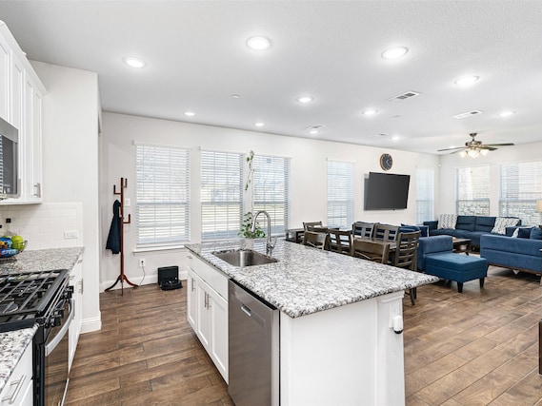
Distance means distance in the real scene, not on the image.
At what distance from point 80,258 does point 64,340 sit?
1323 millimetres

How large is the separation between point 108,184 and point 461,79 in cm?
493

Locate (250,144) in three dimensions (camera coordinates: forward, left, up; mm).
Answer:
(5862, 398, 1169)

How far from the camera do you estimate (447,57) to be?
2.86 m

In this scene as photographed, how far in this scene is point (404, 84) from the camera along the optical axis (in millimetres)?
3506

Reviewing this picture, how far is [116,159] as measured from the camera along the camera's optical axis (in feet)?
15.2

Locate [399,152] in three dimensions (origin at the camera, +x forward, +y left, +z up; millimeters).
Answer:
(8209, -3529, 1389)

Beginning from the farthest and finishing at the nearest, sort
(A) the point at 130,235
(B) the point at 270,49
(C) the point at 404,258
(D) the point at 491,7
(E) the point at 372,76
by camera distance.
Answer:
(A) the point at 130,235, (C) the point at 404,258, (E) the point at 372,76, (B) the point at 270,49, (D) the point at 491,7

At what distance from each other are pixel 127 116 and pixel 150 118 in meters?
0.36

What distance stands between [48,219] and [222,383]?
7.50 feet

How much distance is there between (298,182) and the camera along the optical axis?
21.2 ft

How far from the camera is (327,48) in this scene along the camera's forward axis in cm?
269

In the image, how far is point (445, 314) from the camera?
3.63 meters

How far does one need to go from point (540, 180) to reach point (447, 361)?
7065 mm

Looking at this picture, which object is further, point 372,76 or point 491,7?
point 372,76

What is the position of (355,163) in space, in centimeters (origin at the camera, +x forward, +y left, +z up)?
(734, -208, 99)

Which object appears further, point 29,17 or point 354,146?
point 354,146

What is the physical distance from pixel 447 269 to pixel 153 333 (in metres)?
4.12

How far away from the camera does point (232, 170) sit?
18.6 ft

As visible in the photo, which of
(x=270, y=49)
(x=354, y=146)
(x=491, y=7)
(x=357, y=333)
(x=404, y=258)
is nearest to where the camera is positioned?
(x=357, y=333)

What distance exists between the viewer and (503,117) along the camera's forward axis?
4.97m

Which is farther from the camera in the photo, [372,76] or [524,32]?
[372,76]

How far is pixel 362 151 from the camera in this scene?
295 inches
